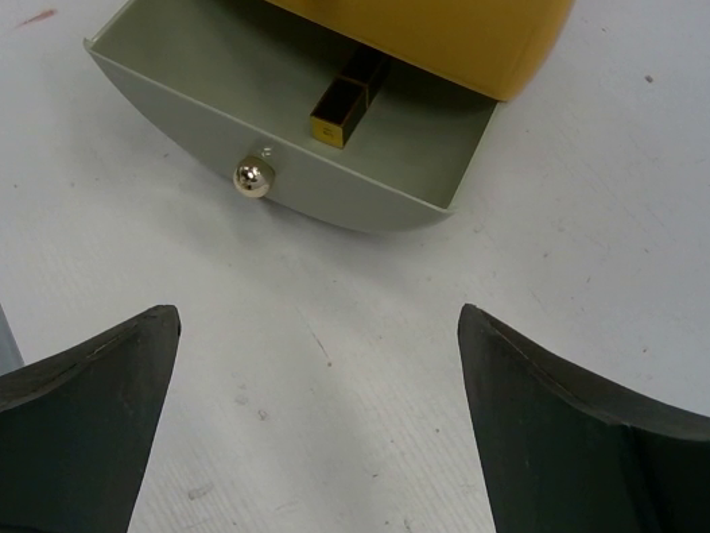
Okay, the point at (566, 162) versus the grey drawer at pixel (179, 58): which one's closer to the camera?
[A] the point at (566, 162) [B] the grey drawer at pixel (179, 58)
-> [B] the grey drawer at pixel (179, 58)
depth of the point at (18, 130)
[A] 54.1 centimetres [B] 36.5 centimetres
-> [B] 36.5 centimetres
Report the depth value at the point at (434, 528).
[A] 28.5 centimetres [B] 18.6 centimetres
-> [A] 28.5 centimetres
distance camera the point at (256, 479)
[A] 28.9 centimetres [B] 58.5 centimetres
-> [A] 28.9 centimetres
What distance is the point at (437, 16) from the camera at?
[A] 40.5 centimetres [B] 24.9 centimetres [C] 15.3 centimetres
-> [B] 24.9 centimetres
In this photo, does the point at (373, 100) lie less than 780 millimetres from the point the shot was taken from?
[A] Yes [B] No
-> [A] Yes
